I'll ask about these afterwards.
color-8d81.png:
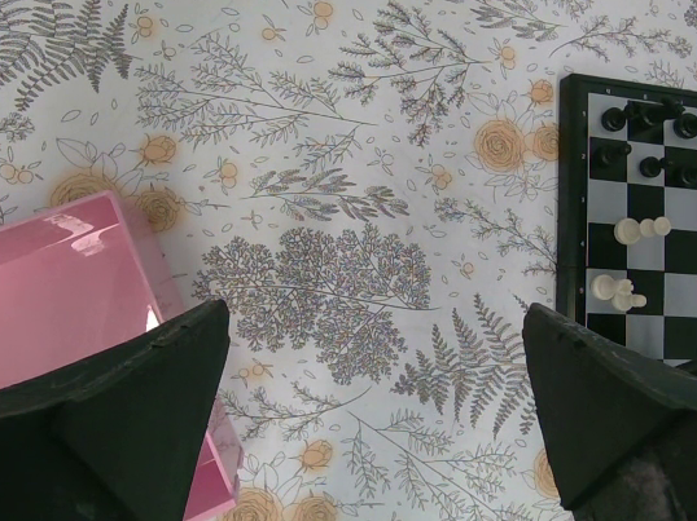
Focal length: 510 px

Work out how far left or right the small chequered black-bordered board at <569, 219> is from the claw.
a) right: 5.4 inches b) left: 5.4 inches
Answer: a
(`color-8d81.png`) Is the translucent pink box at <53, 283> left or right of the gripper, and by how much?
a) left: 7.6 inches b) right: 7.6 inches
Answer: a
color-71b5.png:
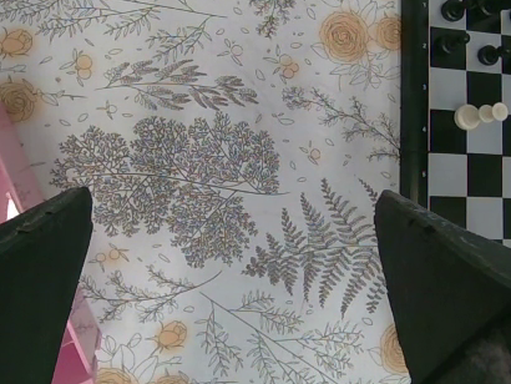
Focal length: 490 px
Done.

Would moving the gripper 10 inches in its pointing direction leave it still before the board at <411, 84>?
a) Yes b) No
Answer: b
